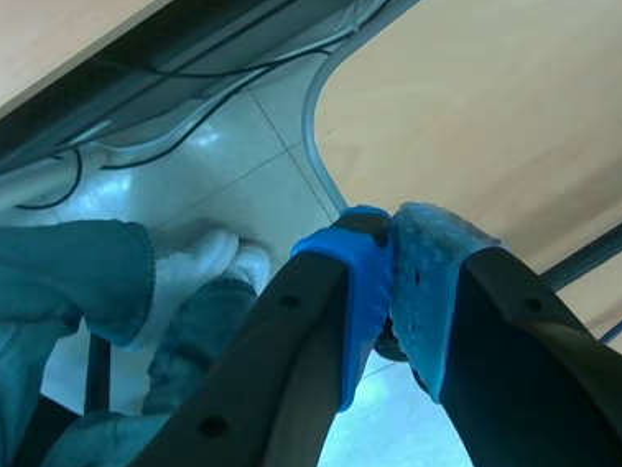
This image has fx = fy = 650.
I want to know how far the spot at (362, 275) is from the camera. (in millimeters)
109
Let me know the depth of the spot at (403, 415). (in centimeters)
130.4
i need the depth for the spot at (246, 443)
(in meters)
0.066
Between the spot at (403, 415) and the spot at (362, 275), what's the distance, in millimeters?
1259
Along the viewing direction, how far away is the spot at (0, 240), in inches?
33.1
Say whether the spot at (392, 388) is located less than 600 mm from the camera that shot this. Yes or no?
no
